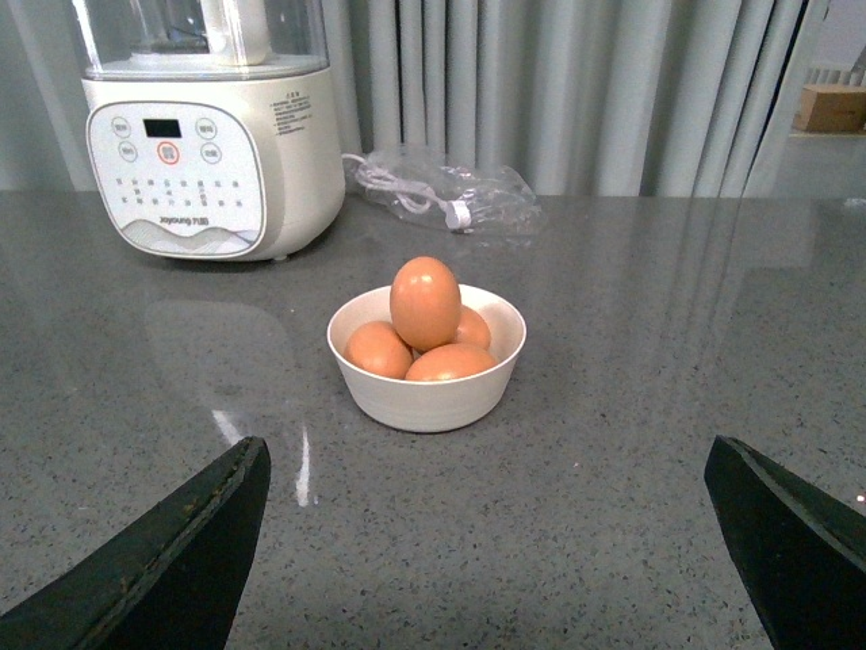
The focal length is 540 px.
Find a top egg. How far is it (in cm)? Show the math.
Position in the image: (425, 290)
Endpoints: (425, 256), (425, 350)
Apparent size = 350 − 256 = 94 px
Real size ≈ 5.4 cm
Distance from the camera = focal length × real size ÷ apparent size = 540 × 5.4 ÷ 94 = 31.0 cm
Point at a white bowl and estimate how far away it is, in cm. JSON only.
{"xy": [425, 406], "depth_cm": 28.9}
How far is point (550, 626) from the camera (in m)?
0.211
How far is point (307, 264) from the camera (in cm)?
51.9
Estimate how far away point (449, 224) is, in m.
0.590
